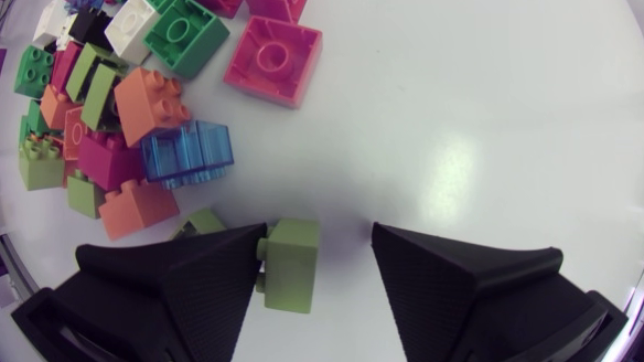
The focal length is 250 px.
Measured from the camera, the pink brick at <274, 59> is 96 millimeters away.
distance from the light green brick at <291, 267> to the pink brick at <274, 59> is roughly 86 millimeters
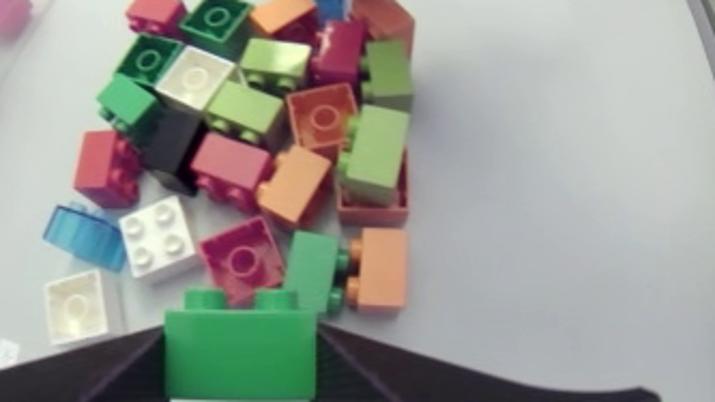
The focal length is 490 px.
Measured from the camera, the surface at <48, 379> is 53 millimeters away.
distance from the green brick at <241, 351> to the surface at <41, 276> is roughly 190 millimeters
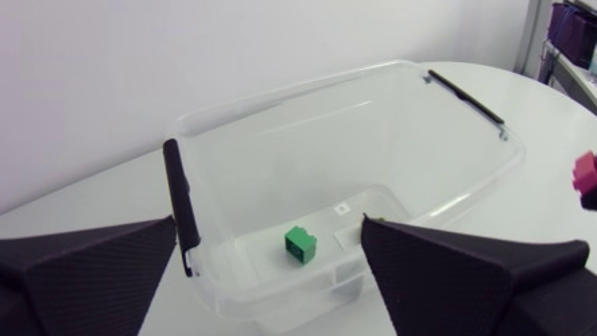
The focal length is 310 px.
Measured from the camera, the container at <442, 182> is 325 millimeters away.
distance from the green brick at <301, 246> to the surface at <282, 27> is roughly 380 millimeters
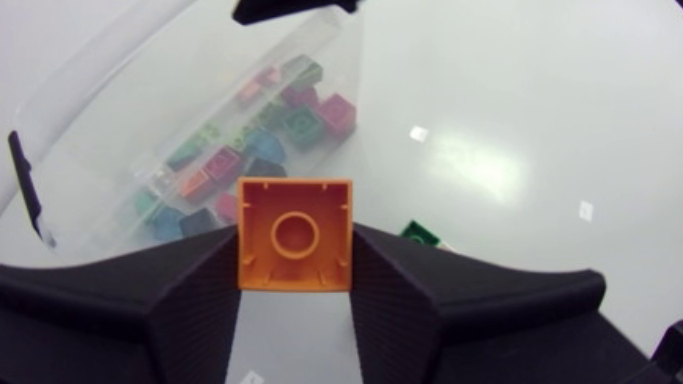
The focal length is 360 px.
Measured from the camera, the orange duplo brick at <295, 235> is 103 millimeters away.
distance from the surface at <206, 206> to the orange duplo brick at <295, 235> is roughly 147 millimeters
